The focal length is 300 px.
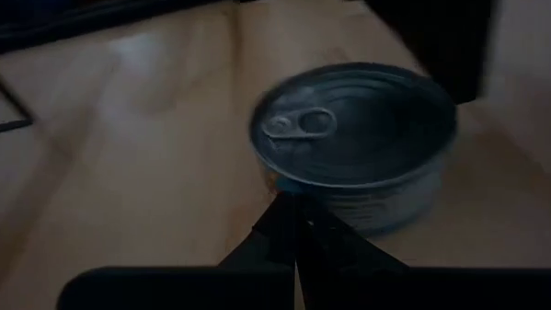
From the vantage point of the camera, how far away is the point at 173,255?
0.426 ft

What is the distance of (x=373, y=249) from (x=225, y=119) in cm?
15.0

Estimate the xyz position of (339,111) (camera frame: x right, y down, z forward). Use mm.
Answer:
(27, -18, 125)

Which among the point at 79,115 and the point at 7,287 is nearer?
the point at 7,287

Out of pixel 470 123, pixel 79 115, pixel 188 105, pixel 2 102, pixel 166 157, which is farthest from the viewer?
pixel 2 102

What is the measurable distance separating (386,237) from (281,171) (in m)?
0.051

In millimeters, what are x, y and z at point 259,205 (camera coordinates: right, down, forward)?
(-7, 24, 141)

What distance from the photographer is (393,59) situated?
21.3 cm

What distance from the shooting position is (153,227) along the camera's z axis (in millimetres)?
143

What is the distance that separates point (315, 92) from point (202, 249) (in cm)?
8.5

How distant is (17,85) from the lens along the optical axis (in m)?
0.324

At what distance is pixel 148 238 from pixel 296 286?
7.4 centimetres

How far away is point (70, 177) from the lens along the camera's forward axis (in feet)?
0.603

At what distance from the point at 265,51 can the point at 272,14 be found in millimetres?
93

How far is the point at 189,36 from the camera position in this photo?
0.330 m

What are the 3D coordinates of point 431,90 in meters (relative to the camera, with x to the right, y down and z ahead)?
(0.063, -0.026, 0.121)

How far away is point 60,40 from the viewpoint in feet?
1.385

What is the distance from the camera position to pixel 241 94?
21.9 centimetres

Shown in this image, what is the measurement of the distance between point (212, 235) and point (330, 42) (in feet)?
0.629

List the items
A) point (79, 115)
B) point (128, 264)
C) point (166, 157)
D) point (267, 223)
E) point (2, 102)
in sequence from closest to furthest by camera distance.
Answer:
point (267, 223)
point (128, 264)
point (166, 157)
point (79, 115)
point (2, 102)

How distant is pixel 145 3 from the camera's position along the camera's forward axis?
0.413 m

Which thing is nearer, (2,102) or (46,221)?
(46,221)

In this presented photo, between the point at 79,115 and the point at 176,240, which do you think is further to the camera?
the point at 79,115
